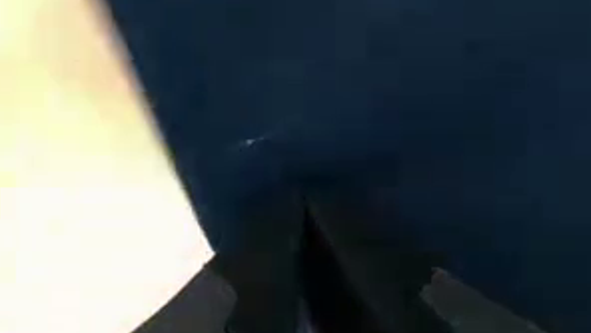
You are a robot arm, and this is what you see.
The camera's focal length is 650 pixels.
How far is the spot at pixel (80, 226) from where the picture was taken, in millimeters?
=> About 116 millimeters.
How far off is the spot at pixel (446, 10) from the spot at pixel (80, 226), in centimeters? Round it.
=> About 7 centimeters.
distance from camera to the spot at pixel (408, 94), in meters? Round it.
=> About 0.11 meters.
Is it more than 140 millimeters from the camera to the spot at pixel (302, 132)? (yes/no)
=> No.
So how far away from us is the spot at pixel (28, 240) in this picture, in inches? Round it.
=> About 5 inches.
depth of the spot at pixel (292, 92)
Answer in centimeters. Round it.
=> About 11 centimeters.
